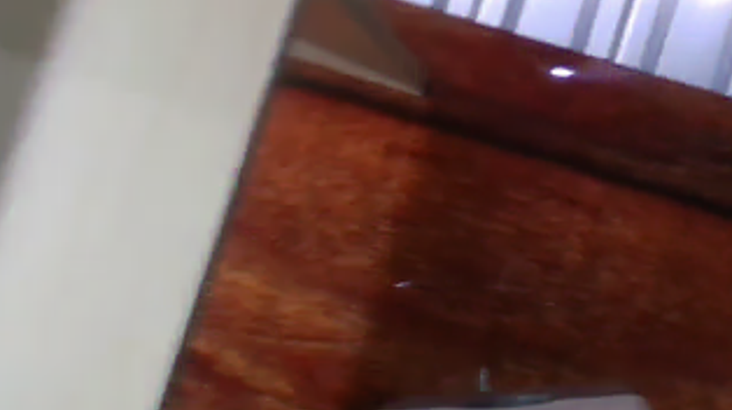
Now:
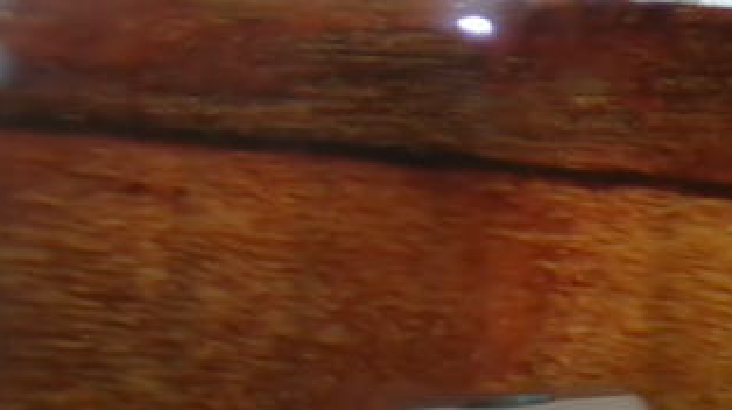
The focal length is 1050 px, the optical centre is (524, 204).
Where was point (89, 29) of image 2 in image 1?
[561, 96]
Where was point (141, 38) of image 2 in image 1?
[591, 109]
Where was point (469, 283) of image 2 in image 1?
out of view
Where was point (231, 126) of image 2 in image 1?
[637, 176]
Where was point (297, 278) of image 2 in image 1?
[660, 278]
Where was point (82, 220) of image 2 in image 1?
[537, 214]
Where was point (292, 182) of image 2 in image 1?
[668, 218]
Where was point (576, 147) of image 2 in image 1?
out of view
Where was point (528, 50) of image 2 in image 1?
out of view
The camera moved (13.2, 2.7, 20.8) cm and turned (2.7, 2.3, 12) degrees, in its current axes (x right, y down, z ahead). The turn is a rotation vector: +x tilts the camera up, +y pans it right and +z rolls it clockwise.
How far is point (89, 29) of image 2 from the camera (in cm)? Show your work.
In image 1: (561, 96)
Lens distortion: small
With the camera's turn undone = (561, 96) rotated by (-2.7, -2.3, -12) degrees = (501, 145)
Parallax in x = 501 - 89 = 412 px
Pixels from centre = 501 - 524 = -23 px
Depth = (focal length × move right - pixels from centre × move ahead) / parallax = (1050 × 13.2 - (-23) × 20.8) / 412 = (13860 - (-478.4)) / 412 = 14338.4 / 412 = 34.8 cm
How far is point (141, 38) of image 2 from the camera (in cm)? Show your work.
In image 1: (591, 109)
Lens distortion: small
With the camera's turn undone = (591, 109) rotated by (-2.7, -2.3, -12) degrees = (533, 151)
Parallax in x = 533 - 141 = 392 px
Pixels from centre = 533 - 524 = 9 px
Depth = (focal length × move right - pixels from centre × move ahead) / parallax = (1050 × 13.2 - 9 × 20.8) / 392 = (13860 - 187.2) / 392 = 13672.8 / 392 = 34.9 cm
